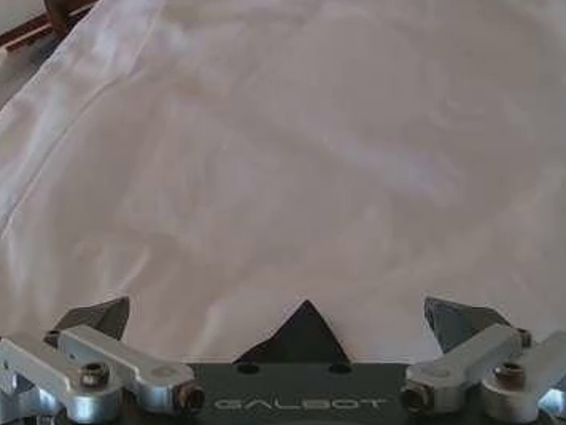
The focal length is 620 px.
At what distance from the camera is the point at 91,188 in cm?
45.3

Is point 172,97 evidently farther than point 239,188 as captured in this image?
Yes

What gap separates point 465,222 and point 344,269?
0.199 feet

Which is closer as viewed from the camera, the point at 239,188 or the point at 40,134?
the point at 239,188

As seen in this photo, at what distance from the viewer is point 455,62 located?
37.8 cm

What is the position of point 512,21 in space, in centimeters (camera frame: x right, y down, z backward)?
(14.1, -11.8, -38.2)

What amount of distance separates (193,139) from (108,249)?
0.339 feet

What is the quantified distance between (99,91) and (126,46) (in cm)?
9.0

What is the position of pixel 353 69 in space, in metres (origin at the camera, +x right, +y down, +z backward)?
(0.048, -0.098, -0.421)

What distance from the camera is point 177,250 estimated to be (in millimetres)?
367

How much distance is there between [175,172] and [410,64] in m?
0.17

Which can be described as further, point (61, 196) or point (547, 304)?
point (61, 196)

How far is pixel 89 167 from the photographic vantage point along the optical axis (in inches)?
18.82

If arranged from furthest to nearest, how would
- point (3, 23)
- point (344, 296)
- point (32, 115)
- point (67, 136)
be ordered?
point (3, 23) > point (32, 115) > point (67, 136) > point (344, 296)

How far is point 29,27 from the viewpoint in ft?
10.65

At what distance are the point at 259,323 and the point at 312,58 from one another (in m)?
0.23

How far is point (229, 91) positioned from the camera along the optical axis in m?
0.48

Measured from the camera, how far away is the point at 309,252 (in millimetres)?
323

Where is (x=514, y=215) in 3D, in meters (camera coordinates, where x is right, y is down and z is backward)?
(0.104, 0.001, -0.286)

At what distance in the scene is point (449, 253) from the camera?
0.939ft

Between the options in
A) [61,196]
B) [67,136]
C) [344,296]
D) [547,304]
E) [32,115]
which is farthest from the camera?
[32,115]

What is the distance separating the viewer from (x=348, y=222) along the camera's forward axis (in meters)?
0.33

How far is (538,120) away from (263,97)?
19.5 centimetres
